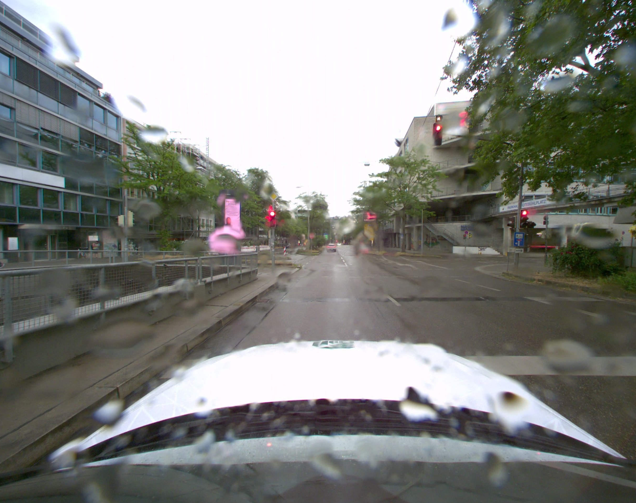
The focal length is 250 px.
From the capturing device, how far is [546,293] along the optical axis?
7.66 metres

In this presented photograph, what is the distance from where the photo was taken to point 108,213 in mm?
27742

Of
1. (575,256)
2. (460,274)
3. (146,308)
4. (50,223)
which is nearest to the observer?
(146,308)

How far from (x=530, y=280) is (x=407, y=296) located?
6620 mm

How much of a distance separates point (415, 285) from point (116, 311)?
875 centimetres

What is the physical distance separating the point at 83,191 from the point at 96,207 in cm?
173

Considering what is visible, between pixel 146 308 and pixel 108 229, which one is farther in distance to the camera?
pixel 108 229

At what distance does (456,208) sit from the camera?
51196 mm

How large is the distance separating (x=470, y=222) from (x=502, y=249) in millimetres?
5657

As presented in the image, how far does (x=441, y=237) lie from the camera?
40.8 metres

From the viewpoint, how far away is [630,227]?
6.75 m

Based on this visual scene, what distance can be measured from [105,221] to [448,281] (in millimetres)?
32573

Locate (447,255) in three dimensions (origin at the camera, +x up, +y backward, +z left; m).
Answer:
(-0.47, -32.03, -16.74)

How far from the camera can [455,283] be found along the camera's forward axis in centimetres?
977

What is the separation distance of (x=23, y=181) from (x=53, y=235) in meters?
4.77

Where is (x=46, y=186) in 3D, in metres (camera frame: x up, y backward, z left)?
(5.24, -21.62, 21.97)

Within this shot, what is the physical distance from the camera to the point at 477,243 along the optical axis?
3654 centimetres

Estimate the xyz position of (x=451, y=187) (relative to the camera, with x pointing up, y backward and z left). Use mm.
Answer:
(10334, -40083, -21894)

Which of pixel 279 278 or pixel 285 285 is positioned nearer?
pixel 285 285

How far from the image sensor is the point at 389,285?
9.61 meters

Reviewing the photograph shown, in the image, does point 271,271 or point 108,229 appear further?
point 108,229

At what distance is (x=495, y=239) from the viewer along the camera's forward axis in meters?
34.3

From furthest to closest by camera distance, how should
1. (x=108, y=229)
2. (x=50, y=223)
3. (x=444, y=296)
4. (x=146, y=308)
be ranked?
(x=108, y=229) → (x=50, y=223) → (x=444, y=296) → (x=146, y=308)
